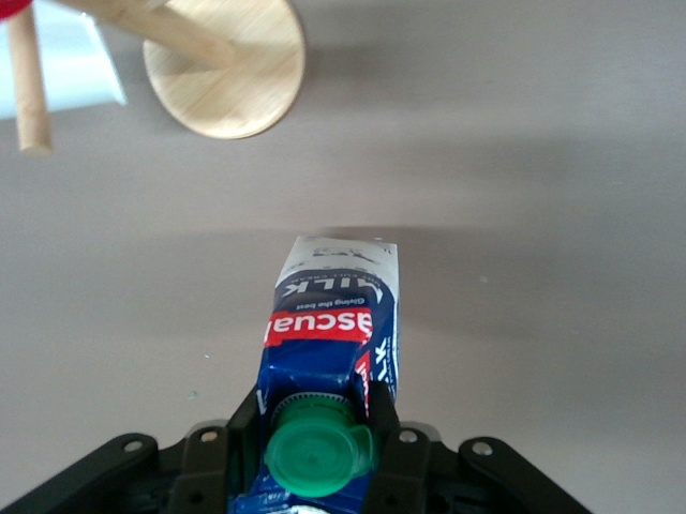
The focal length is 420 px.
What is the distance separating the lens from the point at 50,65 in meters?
0.192

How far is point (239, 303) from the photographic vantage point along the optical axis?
0.393 metres

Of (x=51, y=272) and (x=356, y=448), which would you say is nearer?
(x=356, y=448)

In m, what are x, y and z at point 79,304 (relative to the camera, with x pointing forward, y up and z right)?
(0.405, -0.042, -0.262)

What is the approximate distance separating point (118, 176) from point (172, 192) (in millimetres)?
49

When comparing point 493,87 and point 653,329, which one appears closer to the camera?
point 493,87

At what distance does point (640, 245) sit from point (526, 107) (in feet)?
0.509

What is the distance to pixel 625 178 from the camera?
1.100ft

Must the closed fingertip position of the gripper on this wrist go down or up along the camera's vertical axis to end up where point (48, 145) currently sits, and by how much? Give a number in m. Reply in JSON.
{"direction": "up", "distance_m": 0.098}

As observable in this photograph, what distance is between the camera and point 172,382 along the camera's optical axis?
42.5cm

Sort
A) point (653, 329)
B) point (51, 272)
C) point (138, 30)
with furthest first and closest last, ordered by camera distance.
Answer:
1. point (51, 272)
2. point (653, 329)
3. point (138, 30)

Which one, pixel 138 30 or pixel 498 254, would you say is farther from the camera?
pixel 498 254

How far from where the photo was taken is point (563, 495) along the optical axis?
9.2 cm

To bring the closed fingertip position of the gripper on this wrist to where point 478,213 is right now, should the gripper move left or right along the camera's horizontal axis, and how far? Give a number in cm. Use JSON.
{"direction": "right", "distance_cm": 12.3}

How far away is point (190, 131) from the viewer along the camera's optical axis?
34.8 cm

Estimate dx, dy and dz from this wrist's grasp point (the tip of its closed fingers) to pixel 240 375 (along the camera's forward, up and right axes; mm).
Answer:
(252, -52, -96)

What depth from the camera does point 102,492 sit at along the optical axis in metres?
0.093

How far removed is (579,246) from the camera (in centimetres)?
35.5

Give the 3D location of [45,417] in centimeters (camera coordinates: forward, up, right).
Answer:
(45.0, -17.0, -32.9)

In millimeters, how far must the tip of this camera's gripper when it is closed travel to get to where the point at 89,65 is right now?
197

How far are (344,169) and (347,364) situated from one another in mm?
234

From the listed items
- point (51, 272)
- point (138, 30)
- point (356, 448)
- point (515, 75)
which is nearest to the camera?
point (356, 448)

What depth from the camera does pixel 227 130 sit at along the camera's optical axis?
337 mm

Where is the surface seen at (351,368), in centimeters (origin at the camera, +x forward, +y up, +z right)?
(14.3, -3.7, 0.2)

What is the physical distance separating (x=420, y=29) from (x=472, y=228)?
16.3 centimetres

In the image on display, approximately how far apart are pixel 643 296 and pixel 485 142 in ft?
0.652

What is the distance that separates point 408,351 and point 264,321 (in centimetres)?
14.1
